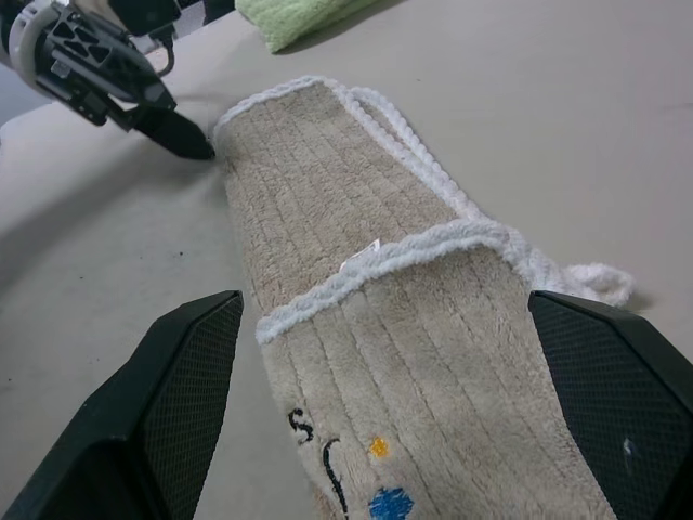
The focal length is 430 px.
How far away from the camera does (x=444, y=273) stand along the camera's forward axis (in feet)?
0.569

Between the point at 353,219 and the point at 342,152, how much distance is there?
2.51 inches

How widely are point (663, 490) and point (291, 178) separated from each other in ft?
0.786

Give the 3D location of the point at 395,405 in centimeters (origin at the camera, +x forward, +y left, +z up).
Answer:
(15.7, -2.1, -5.4)

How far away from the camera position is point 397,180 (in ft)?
0.793

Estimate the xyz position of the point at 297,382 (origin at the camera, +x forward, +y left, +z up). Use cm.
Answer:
(17.7, 1.7, -5.1)

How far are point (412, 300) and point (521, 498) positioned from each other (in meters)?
0.077

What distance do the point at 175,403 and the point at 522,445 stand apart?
0.116 meters

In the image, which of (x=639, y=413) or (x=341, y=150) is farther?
(x=341, y=150)

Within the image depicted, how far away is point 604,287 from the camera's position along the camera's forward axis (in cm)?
16.3

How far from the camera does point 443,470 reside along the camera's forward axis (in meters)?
0.139

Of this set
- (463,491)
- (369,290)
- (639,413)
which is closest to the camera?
(639,413)

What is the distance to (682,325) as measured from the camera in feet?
0.495

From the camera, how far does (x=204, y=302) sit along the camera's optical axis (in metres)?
0.090

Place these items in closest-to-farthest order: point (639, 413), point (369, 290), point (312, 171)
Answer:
1. point (639, 413)
2. point (369, 290)
3. point (312, 171)

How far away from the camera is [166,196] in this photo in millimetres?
319

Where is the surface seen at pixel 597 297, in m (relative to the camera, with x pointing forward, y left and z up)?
(0.155, -0.094, -0.014)

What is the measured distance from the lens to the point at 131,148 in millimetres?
390

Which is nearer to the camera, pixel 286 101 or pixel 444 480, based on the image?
pixel 444 480

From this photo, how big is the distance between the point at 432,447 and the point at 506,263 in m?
0.074

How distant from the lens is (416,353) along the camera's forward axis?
0.540 ft

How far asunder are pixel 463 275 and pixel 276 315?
0.087m

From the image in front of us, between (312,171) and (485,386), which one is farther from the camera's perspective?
(312,171)
